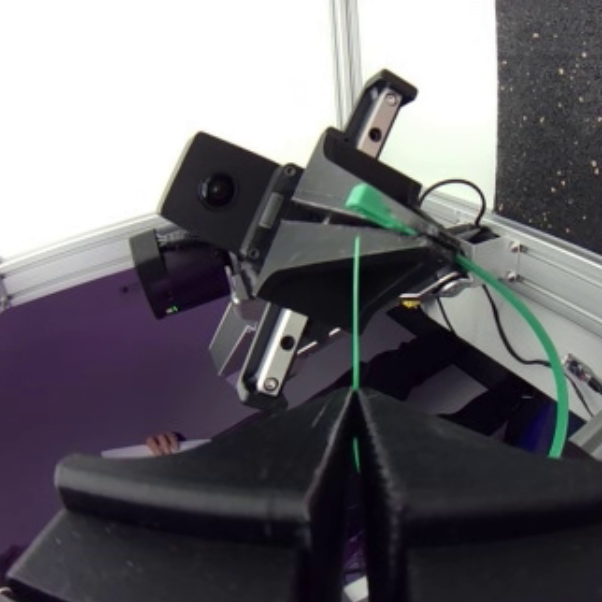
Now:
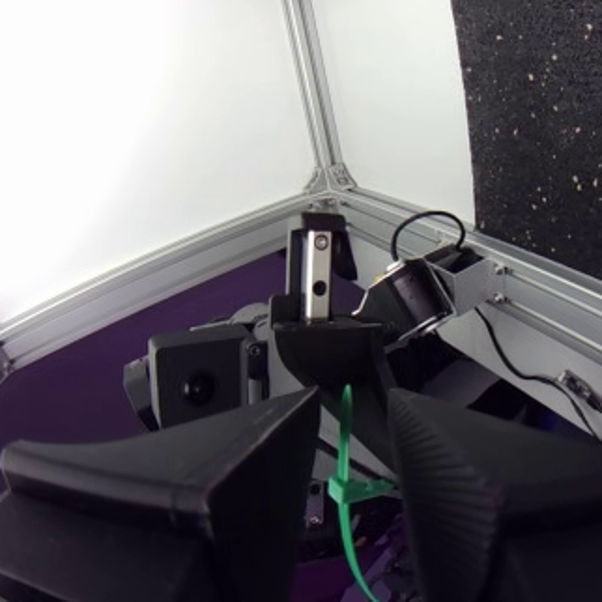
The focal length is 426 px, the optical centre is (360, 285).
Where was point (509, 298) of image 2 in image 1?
[521, 276]
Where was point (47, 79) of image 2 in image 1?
[96, 23]
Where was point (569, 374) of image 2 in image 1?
[571, 358]
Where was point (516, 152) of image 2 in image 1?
[541, 138]
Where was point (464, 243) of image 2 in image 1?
[482, 222]
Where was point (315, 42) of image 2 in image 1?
[354, 31]
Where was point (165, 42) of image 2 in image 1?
[214, 8]
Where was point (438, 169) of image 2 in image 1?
[463, 149]
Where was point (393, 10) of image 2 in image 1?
[437, 6]
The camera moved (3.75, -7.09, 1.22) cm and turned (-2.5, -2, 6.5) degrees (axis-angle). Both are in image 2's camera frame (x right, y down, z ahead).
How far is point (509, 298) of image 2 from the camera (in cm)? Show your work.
Same point in image 1: (521, 276)
Lens distortion: too large to triangulate
Estimated depth ≈ 48.2 cm
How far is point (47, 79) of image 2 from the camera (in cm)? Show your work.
Same point in image 1: (96, 23)
Lens distortion: too large to triangulate
Estimated depth ≈ 48.0 cm
